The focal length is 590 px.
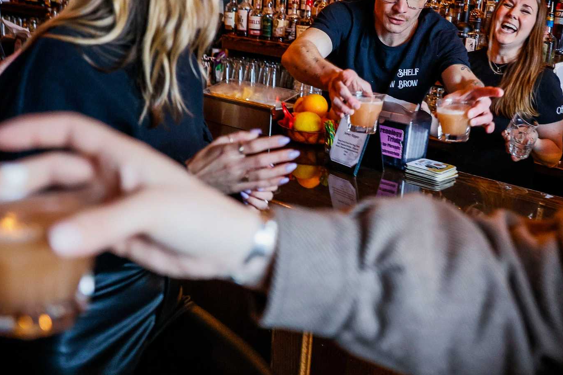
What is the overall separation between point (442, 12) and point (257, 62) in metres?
1.21

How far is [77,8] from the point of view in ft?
4.59

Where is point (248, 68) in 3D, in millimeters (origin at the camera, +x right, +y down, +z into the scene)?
(-207, -754, 3724)

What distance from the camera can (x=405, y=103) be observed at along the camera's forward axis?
7.26ft

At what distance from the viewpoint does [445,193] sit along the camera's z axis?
6.57 ft

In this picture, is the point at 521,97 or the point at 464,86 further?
the point at 521,97

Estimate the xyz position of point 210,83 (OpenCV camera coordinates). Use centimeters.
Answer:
(-44, -64, 368)

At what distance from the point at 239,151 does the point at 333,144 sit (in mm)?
796

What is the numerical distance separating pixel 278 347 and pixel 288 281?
4.19ft

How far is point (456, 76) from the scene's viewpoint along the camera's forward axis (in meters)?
2.63

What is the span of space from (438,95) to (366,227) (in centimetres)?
229

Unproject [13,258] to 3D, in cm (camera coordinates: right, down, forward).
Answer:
(-27, 7, 61)

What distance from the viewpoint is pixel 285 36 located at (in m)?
4.13

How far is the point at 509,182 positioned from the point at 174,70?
1.99 m

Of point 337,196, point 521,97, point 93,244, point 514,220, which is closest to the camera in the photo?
point 93,244

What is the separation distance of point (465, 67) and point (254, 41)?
193 centimetres

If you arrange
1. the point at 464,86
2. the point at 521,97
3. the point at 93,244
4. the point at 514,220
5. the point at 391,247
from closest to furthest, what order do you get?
1. the point at 93,244
2. the point at 391,247
3. the point at 514,220
4. the point at 464,86
5. the point at 521,97

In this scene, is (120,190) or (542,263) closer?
(120,190)

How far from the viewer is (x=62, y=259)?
63cm

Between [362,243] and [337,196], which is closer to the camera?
[362,243]

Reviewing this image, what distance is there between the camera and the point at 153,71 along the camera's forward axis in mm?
1411

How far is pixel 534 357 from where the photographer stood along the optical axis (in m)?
0.76

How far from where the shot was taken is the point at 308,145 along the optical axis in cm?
251
